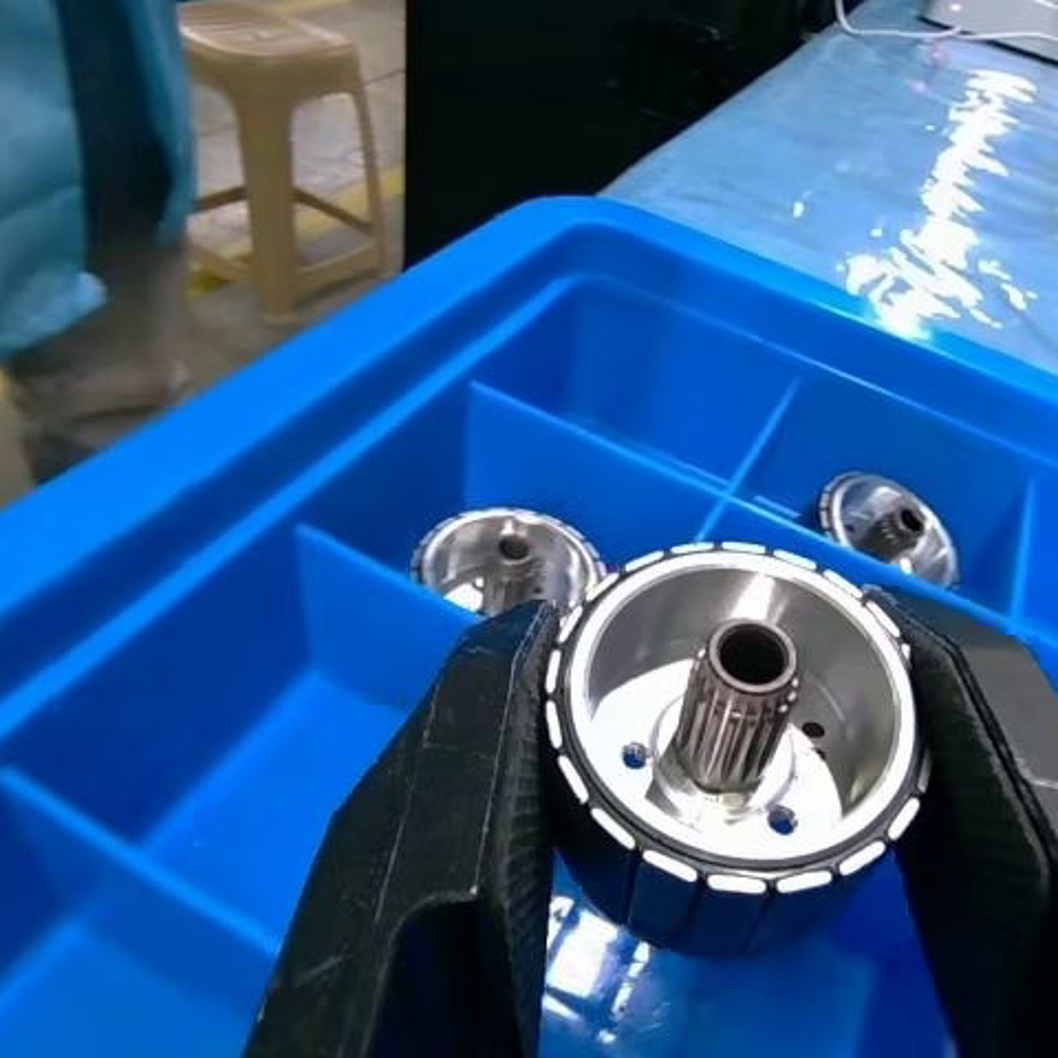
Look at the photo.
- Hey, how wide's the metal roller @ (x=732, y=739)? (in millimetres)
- 33mm.
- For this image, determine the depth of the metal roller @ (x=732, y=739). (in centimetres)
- 7.4cm.
